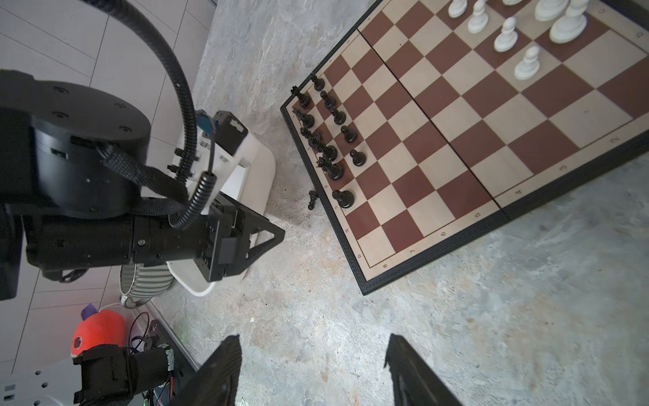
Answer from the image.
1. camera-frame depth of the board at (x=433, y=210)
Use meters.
0.222
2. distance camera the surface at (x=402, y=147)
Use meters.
0.247
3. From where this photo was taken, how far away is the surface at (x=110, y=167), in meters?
0.138
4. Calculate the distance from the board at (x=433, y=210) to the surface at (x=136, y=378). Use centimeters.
51.5
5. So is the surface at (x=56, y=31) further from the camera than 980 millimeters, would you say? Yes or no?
no
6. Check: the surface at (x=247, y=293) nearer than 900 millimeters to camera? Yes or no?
yes
